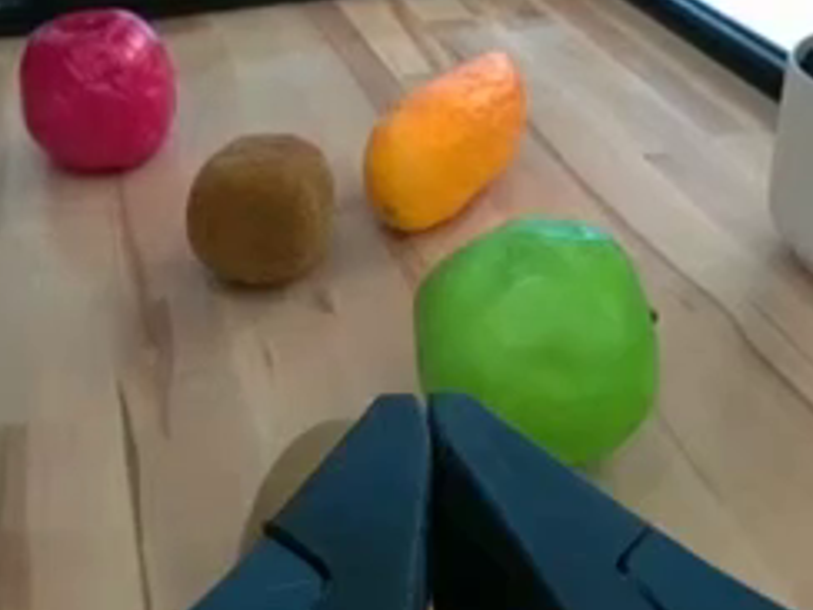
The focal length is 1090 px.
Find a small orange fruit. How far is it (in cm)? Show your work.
Pixel: (448, 138)
Endpoints: (404, 98), (489, 183)
Span in the image = sqrt((489 - 404)**2 + (183 - 98)**2) = 120 px
Physical span ~ 5.3 cm
Depth = focal length * physical span / span in the image = 1090 * 5.3 / 120 = 48.1 cm
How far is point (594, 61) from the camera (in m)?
0.642
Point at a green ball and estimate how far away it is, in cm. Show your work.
Pixel: (534, 325)
Endpoints: (418, 343), (654, 343)
Span in the image = 654 - 418 = 236 px
Physical span ~ 7.0 cm
Depth = focal length * physical span / span in the image = 1090 * 7.0 / 236 = 32.3 cm
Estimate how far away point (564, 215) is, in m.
0.487
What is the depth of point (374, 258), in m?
0.464
